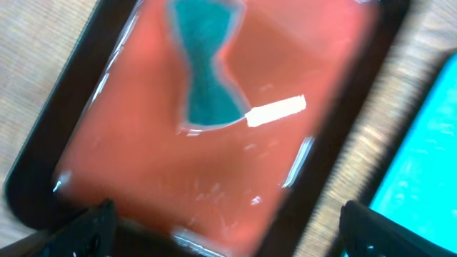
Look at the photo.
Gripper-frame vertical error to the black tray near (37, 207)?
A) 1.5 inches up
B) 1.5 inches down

B

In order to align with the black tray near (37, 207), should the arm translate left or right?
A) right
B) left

B

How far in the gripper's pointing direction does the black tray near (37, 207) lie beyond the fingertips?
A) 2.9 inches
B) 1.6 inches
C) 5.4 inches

B

